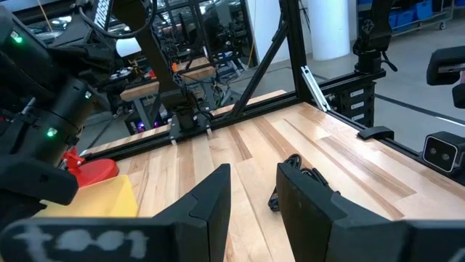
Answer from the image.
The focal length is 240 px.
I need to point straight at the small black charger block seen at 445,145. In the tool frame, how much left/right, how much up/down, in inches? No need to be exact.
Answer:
right: 11 inches; down: 3 inches
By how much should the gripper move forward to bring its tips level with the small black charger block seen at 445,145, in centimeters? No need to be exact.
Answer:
roughly 21 centimeters
